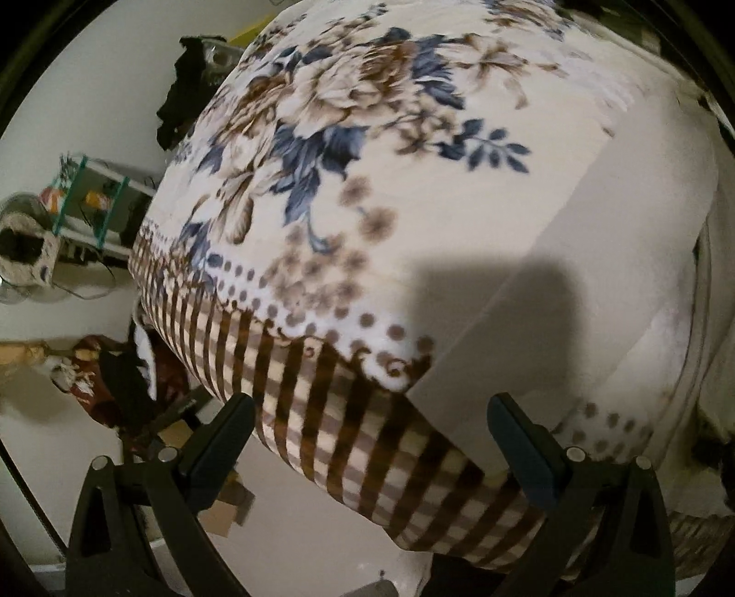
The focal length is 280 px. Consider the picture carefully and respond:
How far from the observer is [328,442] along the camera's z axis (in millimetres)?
166

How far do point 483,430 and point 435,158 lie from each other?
0.176m

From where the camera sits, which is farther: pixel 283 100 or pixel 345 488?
pixel 283 100

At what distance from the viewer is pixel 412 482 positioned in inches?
5.56

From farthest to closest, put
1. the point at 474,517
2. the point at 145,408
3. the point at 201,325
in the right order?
the point at 145,408 > the point at 201,325 > the point at 474,517

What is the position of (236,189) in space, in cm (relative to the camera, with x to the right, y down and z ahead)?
(-13.3, -11.7, 24.0)

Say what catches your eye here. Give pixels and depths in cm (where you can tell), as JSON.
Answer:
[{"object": "floral blanket", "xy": [368, 138], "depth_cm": 19.1}, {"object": "dark garment", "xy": [184, 92]}, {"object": "floor", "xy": [306, 528]}]

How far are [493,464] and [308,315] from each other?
14.8 cm

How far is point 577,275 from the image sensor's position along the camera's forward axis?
126 mm

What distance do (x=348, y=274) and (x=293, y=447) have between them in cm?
13.1

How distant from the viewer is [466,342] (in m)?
0.146

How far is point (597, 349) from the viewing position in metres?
0.116

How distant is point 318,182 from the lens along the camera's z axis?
0.199 meters

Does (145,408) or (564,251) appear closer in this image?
(564,251)

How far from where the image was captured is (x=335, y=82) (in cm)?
21.9

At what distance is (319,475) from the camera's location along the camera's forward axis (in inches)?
6.82

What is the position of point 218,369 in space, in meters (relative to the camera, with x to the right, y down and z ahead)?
(-0.133, 0.056, 0.216)

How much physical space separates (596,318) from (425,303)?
10.4 centimetres
